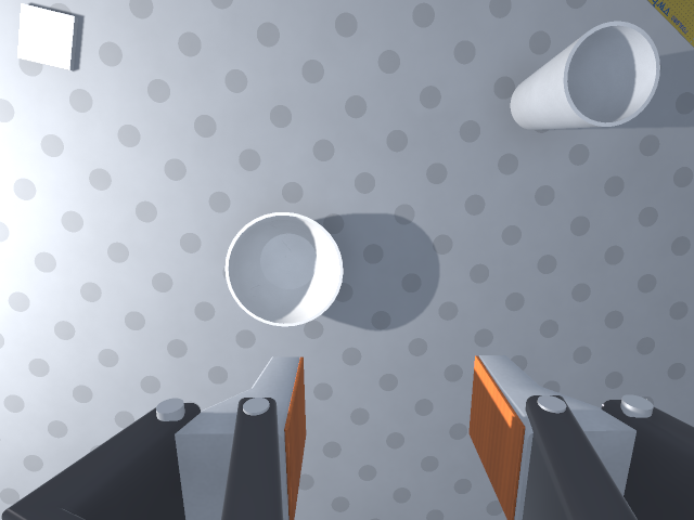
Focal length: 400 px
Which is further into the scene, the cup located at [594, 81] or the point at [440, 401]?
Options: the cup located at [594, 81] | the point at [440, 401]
the point at [440, 401]
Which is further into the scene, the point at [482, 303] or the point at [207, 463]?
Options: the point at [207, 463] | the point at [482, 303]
the point at [482, 303]
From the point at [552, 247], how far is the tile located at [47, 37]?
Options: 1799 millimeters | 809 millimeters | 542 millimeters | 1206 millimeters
542 millimeters
